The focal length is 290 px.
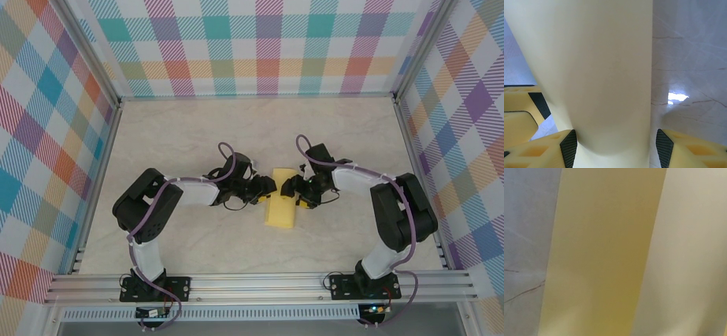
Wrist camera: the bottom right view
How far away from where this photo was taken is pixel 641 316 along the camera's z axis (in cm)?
9.1

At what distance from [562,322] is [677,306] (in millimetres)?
43

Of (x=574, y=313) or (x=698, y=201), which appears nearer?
(x=698, y=201)

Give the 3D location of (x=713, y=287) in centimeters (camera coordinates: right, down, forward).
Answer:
(3.9, 1.4, 11.1)

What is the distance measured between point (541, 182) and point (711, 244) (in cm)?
6.2

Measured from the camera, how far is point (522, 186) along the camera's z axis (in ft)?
0.28

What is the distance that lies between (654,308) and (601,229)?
38 millimetres

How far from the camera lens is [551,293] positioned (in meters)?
0.10

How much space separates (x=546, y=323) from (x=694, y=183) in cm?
7.0

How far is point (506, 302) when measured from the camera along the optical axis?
0.09m

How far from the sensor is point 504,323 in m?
0.09

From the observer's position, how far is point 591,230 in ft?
0.36

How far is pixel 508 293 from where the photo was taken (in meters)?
0.09

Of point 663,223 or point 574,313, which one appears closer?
point 663,223

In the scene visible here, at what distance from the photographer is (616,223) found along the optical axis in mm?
120

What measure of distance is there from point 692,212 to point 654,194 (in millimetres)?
43

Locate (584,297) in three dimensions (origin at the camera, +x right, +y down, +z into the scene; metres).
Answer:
(-0.012, 0.018, 0.116)

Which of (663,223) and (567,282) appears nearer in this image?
(663,223)

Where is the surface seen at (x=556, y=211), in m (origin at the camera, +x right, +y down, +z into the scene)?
(-0.019, -0.013, 0.097)

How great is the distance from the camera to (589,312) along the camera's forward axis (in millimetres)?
121

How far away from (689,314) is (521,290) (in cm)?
5.9
